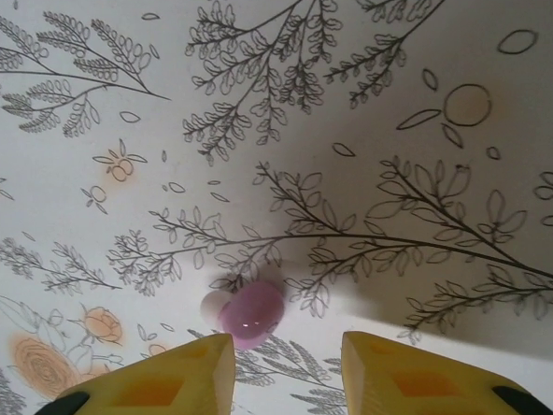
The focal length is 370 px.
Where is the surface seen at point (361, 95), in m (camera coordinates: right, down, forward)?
(0.019, -0.025, 0.082)

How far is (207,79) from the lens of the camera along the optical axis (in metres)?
0.092

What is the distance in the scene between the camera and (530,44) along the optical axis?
68 mm

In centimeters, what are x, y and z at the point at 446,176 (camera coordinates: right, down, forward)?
(3.8, -0.7, 8.2)

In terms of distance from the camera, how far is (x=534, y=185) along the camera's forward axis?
7.6cm

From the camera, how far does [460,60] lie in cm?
7.3

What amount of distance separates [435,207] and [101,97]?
0.095 m

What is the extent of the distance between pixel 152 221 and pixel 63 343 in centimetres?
8.8

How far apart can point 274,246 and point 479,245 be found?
52 millimetres

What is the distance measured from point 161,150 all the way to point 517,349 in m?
0.109

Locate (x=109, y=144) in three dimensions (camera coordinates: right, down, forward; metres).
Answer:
(-0.050, -0.019, 0.110)

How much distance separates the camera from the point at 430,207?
0.085 m

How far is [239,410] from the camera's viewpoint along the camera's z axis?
0.135 meters

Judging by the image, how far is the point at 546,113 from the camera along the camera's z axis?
7.1 centimetres

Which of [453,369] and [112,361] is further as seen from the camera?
[112,361]

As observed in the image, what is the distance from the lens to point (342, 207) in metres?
0.093

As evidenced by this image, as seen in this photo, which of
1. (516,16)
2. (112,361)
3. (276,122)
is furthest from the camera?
(112,361)

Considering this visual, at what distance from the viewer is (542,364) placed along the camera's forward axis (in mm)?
90

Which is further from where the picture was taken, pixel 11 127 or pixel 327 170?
pixel 11 127

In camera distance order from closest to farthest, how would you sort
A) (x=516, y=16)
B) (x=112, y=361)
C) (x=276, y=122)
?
(x=516, y=16) < (x=276, y=122) < (x=112, y=361)

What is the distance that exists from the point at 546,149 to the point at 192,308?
4.27 inches

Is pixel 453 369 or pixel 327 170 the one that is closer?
pixel 453 369

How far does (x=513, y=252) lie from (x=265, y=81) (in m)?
0.071
